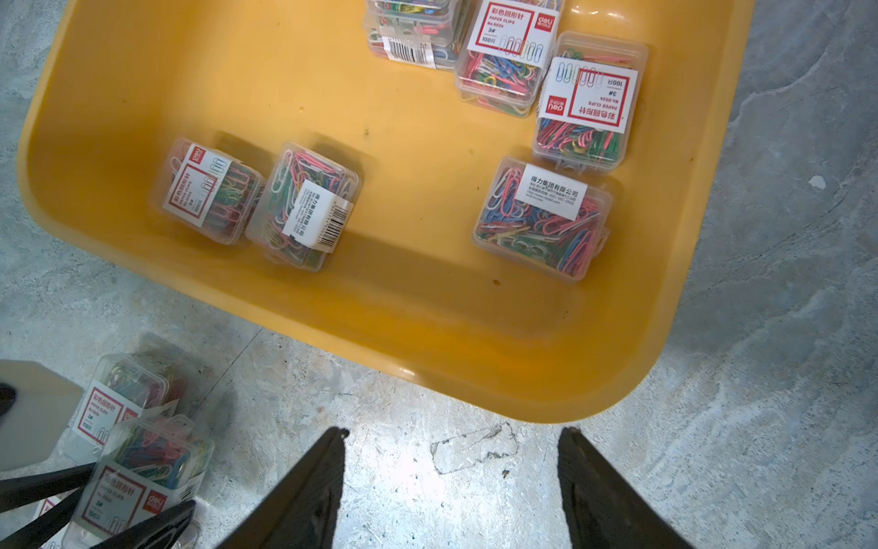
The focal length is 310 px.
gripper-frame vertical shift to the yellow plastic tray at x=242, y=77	Up 10.7 cm.
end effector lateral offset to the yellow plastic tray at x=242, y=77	Left 16.0 cm.
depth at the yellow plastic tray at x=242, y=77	23.9 cm.
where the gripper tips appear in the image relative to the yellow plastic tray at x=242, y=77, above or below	Below.
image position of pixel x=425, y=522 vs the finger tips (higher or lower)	Lower.
